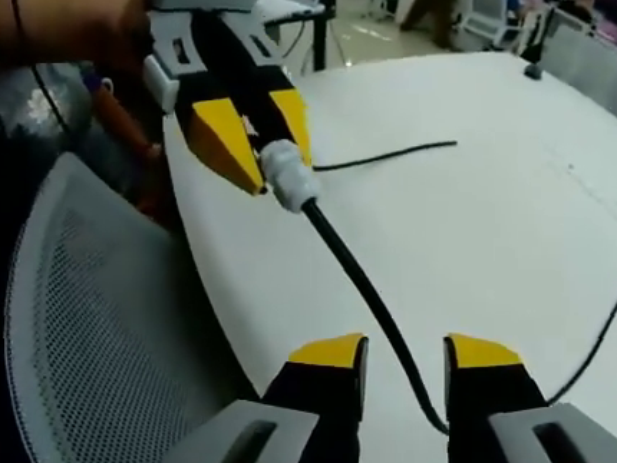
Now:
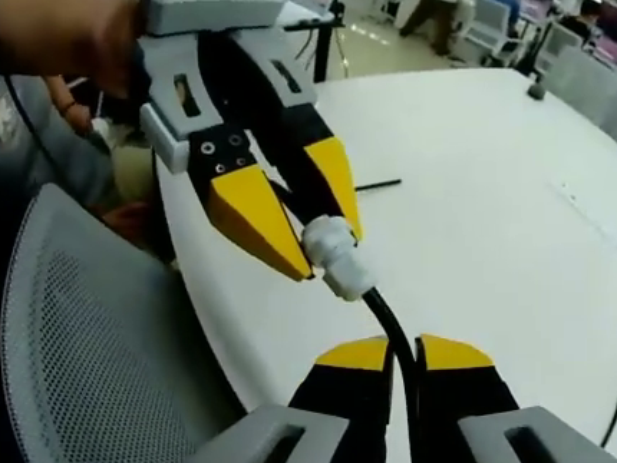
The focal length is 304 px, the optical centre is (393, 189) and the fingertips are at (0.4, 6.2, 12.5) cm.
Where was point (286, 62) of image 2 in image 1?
[261, 37]
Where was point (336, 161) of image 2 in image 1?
[293, 104]
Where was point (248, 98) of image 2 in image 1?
[229, 58]
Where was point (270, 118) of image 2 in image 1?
[244, 72]
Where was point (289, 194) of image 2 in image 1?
[255, 136]
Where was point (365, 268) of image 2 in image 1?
[307, 177]
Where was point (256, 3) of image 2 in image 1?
out of view
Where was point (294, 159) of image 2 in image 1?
[261, 104]
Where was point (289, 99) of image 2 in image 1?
[260, 61]
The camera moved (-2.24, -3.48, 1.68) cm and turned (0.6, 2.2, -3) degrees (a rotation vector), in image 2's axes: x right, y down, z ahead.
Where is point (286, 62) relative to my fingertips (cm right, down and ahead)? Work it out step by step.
Same point in image 1: (261, 37)
Lens distortion: too large to triangulate
Depth ≈ 14.9 cm
Right of the camera ≈ -5.8 cm
Down from the camera ≈ -7.0 cm
Offset = (right, down, depth) − fingertips = (-5.8, -7.0, 14.9) − (0.4, 6.2, 12.5) = (-6.2, -13.2, 2.4) cm
Would closing now pinch that exact spot? no
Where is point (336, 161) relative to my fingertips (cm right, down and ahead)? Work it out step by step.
Same point in image 1: (293, 104)
Lens distortion: too large to triangulate
Depth ≈ 13.4 cm
Right of the camera = (x − centre x) × depth ÷ focal length = (336 − 393) × 13.4 ÷ 304 = -2.5 cm
Down from the camera = (y − centre y) × depth ÷ focal length = (161 − 189) × 13.4 ÷ 304 = -1.2 cm
Offset = (right, down, depth) − fingertips = (-2.5, -1.2, 13.4) − (0.4, 6.2, 12.5) = (-2.9, -7.4, 0.9) cm
Would closing now pinch that exact spot? no
